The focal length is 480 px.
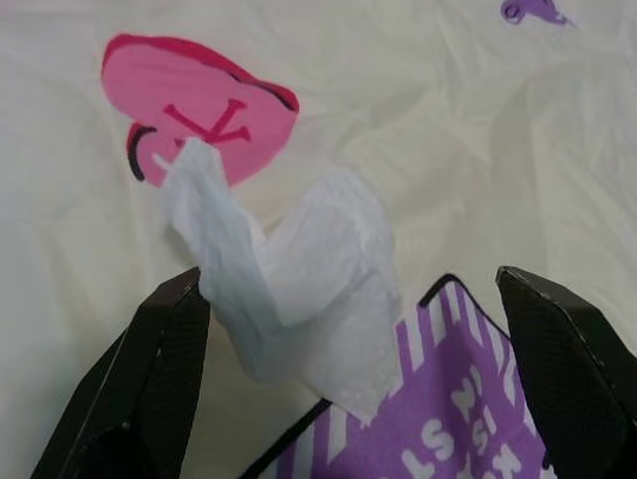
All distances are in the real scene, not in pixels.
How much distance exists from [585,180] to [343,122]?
0.12 meters

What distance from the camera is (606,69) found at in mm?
293

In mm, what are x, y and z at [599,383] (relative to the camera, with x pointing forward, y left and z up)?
(72, -42, -21)

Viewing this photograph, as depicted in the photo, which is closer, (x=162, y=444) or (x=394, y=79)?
(x=162, y=444)

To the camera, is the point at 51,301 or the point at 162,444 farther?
the point at 51,301

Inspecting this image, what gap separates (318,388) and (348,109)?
113 millimetres

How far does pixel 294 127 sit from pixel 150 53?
0.06 metres

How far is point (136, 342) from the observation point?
0.08m

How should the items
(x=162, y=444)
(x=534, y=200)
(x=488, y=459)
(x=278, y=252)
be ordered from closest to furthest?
(x=162, y=444) < (x=278, y=252) < (x=488, y=459) < (x=534, y=200)

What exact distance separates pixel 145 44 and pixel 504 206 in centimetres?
14.4

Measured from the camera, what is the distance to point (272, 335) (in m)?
0.10

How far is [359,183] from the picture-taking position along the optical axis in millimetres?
125

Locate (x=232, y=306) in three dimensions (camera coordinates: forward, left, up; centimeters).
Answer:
(9.6, 1.7, -1.3)

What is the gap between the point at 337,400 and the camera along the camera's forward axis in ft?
0.38

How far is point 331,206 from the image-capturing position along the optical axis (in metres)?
0.11

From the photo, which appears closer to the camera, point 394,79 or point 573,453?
point 573,453

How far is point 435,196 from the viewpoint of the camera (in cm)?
17.1

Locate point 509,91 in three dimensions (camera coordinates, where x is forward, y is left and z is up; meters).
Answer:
(0.237, -0.096, 0.074)

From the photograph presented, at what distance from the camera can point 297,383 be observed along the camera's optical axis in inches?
4.32

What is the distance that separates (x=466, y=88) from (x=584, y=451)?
183 millimetres

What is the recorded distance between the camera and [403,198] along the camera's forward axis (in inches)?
6.49

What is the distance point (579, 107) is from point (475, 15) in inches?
3.16

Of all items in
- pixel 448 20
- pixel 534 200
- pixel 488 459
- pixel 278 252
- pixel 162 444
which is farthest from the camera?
pixel 448 20
